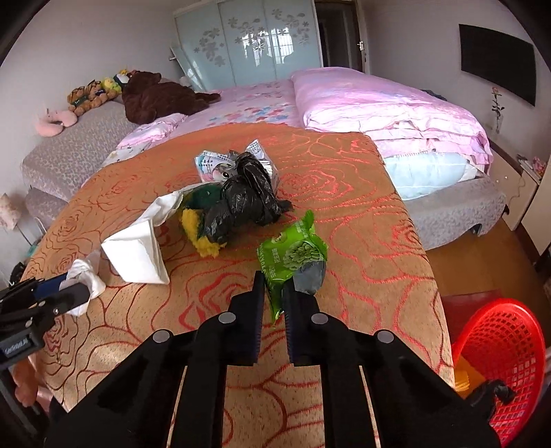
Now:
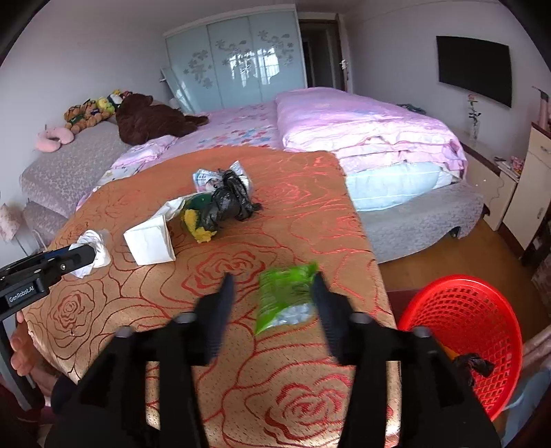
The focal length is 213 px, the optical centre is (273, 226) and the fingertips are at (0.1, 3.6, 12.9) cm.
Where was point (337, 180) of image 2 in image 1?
[381, 172]
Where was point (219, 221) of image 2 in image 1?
[231, 227]
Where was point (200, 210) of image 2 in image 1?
[204, 210]
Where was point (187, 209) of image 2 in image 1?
[185, 208]
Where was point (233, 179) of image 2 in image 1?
[252, 166]
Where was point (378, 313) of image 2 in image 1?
[442, 368]
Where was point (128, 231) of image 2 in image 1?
[109, 240]
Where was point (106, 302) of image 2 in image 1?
[89, 329]
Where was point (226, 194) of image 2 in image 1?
[241, 190]
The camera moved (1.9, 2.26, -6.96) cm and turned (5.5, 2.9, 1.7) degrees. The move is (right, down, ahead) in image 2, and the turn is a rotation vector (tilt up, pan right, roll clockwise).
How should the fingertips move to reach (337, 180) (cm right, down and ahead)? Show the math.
Same point in image 1: (381, 172)
Lens distortion: too large to triangulate
Estimated depth ~ 30.1 cm
Right of the camera ~ 9.5 cm
Down from the camera ~ -6.8 cm
From the fingertips = (right, down, depth) - fingertips = (9.5, -6.8, 30.1) - (0.1, 3.6, 12.9) = (9.4, -10.4, 17.2) cm
Between the fingers? no
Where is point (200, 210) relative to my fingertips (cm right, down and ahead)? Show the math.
Same point in image 1: (204, 210)
Lens distortion: small
With the camera's turn undone = (204, 210) rotated by (-5.5, -2.9, -1.7) degrees = (192, 233)
Shift in y = 233 - 210 = 23 px
Pixels from centre = 233 - 226 = 7 px
Depth = (focal length * move down - pixels from centre * move ahead) / shift = (213 * 2.26 - 7 * (-6.96)) / 23 = (481.38 - (-48.72)) / 23 = 530.1 / 23 = 23.0 cm
Right of the camera ~ -8.3 cm
Down from the camera ~ -1.9 cm
From the fingertips = (right, down, depth) - fingertips = (-8.3, -1.9, 23.0) - (0.1, 3.6, 12.9) = (-8.4, -5.5, 10.1) cm
Between the fingers? no
